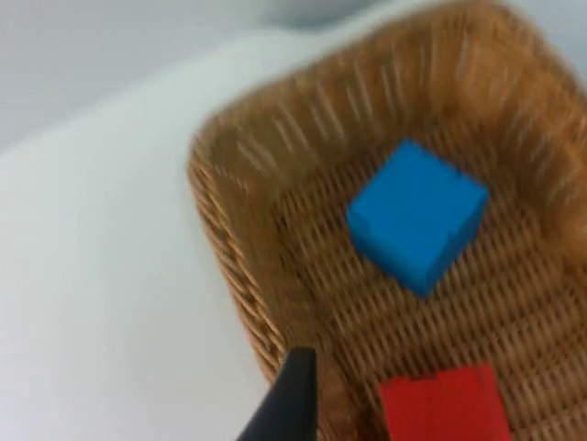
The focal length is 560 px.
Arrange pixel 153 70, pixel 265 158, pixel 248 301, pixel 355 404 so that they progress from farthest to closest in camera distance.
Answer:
pixel 153 70, pixel 265 158, pixel 355 404, pixel 248 301

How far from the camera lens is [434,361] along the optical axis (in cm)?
30.0

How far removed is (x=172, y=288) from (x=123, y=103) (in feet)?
0.48

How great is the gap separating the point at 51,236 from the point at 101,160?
0.06m

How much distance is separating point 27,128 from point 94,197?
74 millimetres

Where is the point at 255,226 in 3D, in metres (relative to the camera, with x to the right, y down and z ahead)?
(-0.024, -0.002, 0.317)

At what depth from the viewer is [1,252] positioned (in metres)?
0.38

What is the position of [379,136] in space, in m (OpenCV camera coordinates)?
(0.050, -0.058, 0.347)

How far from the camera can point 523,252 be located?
31.1 centimetres

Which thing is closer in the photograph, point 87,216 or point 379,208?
point 379,208

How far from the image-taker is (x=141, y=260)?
36.3 cm

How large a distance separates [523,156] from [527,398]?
0.13m

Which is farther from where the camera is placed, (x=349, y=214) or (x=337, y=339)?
(x=337, y=339)

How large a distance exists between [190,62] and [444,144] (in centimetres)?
19.2

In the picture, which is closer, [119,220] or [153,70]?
[119,220]

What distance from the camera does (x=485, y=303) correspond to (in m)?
0.31

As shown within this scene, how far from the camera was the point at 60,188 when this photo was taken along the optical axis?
0.39m

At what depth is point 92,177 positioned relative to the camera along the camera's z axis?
0.39m

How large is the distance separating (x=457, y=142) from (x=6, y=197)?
0.31m

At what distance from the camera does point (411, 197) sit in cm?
27.7

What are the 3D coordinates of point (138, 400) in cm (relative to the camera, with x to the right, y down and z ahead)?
(-9.4, 10.0, 33.3)

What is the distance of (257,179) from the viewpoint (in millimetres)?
333

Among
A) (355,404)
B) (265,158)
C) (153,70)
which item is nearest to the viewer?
(355,404)
